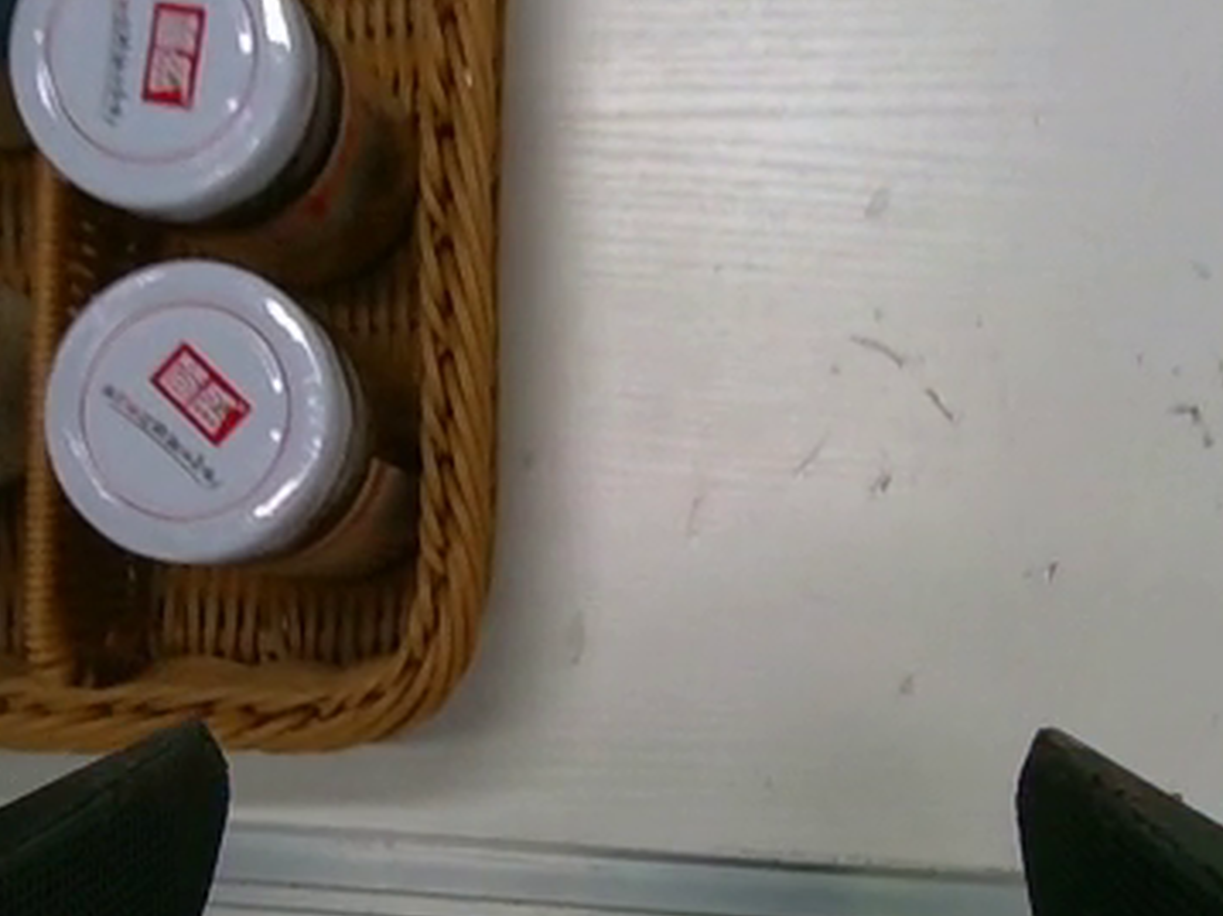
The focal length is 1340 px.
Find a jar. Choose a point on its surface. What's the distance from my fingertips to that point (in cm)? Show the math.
Where the fingertips would meet: at (616, 760), depth ≈ 14.9 cm
Jar: at (182, 87), depth ≈ 26.8 cm
Ahead = object depth − fingertip depth = 26.8 − 14.9 = 11.9 cm
Right of the fingertips ≈ -9.3 cm
Down from the fingertips ≈ -12.2 cm
Straight-line distance = √(ahead² + right² + down²) = √(11.9² + (-9.3)² + (-12.2)²) = 19.4 cm
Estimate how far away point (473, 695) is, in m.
0.375
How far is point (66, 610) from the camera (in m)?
0.322
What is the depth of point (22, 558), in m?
0.376
